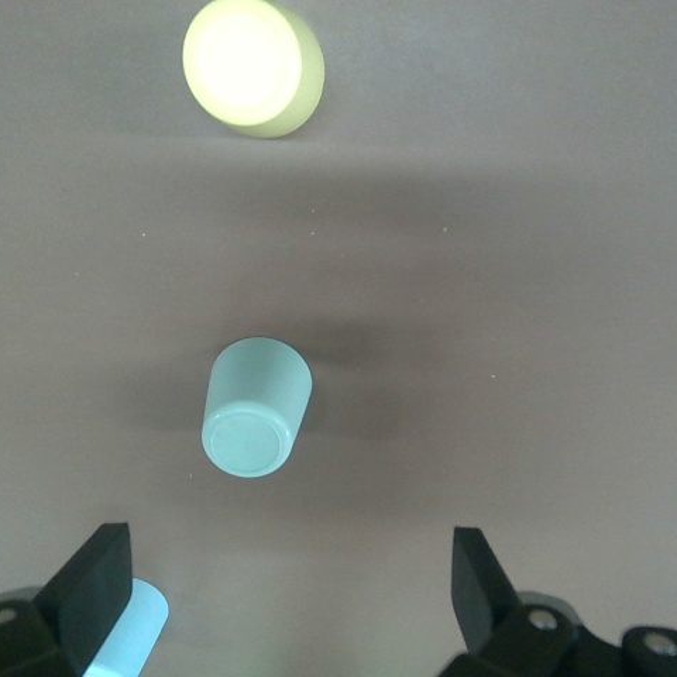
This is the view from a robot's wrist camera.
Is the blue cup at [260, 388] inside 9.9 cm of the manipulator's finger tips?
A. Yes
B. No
B
